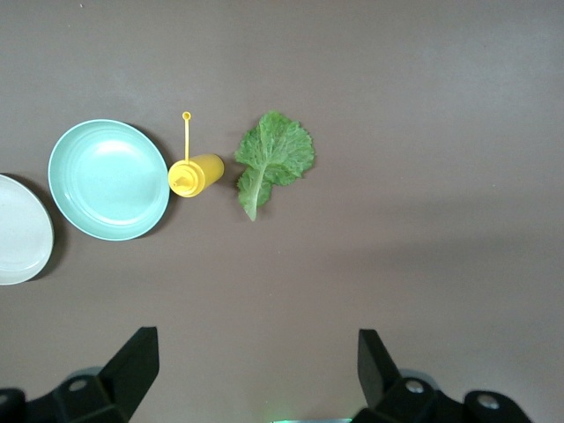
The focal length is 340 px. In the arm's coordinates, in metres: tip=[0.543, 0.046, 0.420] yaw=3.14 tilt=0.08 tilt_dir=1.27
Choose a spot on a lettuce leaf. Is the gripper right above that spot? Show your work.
Lettuce leaf: pixel (277, 152)
Going straight down, the gripper lands at: (281, 199)
Error right in the image: about -0.005 m
Error up in the image: about 0.080 m
Image right, in the arm's axes = (cos(yaw), sin(yaw)) = (cos(3.14), sin(3.14)) = (-1.000, 0.002)
Image up, in the arm's axes = (-sin(yaw), cos(yaw)) = (-0.002, -1.000)
Move = error right * image right + error up * image up = -0.005 * (-1.000, 0.002) + 0.080 * (-0.002, -1.000) = (0.005, -0.080) m
New position = tip + move = (0.543, 0.046) + (0.005, -0.080) = (0.548, -0.034) m
Distance to move = sqrt(0.005^2 + (-0.080)^2) = 0.080 m
Lined up (within 0.02 m)? 0.080 >= 0.02, so no
